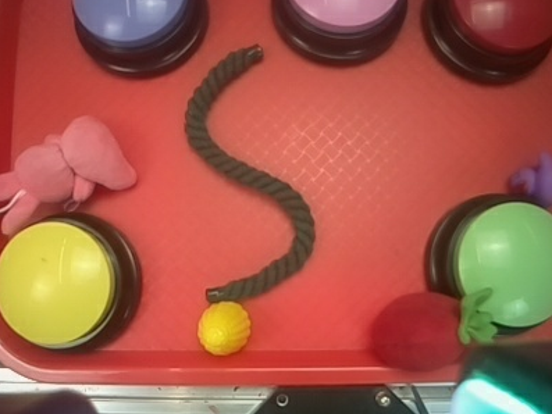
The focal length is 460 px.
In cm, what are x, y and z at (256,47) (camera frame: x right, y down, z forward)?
(-1.2, -9.9, 29.5)

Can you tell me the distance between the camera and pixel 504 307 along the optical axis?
0.810 ft

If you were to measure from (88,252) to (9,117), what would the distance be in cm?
11.3

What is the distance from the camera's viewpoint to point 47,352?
0.886 ft

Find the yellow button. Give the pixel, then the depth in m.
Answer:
(56, 281), 0.245 m

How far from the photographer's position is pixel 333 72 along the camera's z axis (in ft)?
0.983

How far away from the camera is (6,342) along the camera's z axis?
0.261 m

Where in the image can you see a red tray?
(295,332)

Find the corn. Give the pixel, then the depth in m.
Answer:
(224, 328), 0.250 m

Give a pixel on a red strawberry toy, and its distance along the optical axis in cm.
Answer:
(420, 329), 24.6 cm

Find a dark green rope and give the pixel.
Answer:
(257,181)

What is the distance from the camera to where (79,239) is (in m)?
0.252

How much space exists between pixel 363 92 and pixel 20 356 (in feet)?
0.870

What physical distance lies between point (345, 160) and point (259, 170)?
0.182ft

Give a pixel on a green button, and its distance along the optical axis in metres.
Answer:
(513,263), 0.249 metres

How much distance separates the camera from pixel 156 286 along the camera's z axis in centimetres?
28.0

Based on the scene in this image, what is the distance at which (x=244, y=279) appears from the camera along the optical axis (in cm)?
27.3

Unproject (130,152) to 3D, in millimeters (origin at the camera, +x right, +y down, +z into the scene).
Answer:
(-91, -35, 292)

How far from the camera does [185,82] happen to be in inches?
11.75

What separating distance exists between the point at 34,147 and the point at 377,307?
22.2cm
